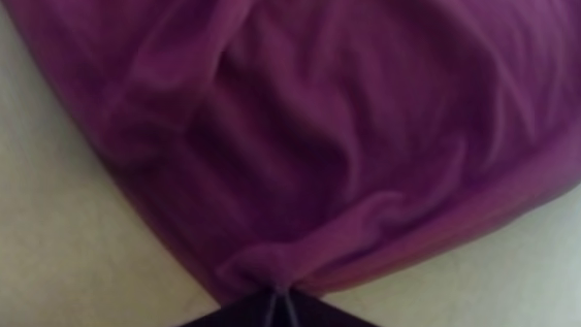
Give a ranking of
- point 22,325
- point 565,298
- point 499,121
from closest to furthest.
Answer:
point 22,325, point 499,121, point 565,298

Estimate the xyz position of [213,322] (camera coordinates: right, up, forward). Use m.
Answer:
(-0.016, -0.033, 0.068)

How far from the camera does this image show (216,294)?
0.140 meters

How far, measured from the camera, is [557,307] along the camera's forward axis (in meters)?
0.188

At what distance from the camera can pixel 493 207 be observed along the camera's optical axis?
0.154 m

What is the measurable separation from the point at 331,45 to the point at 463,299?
5.76 inches

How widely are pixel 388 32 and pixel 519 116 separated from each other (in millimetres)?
86

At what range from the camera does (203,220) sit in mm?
137

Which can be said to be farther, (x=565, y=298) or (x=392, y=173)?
(x=565, y=298)

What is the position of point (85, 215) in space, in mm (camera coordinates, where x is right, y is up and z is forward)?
(-85, -19, 129)

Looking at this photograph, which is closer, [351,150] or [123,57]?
[123,57]

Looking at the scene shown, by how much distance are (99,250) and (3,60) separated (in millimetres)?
101

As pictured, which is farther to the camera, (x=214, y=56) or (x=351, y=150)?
(x=351, y=150)

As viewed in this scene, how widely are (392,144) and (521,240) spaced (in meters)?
0.107

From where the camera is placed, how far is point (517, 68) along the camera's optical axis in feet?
0.556

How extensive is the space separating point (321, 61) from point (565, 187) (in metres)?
0.172

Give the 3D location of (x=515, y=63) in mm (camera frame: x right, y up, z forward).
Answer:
(128, 61, 169)

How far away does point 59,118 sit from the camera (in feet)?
0.415

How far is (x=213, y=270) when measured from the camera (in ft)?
0.455

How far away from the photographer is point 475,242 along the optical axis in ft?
0.550

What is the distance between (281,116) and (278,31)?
3.6 centimetres

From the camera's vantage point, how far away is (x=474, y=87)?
0.161m

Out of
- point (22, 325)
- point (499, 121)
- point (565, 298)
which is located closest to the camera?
point (22, 325)
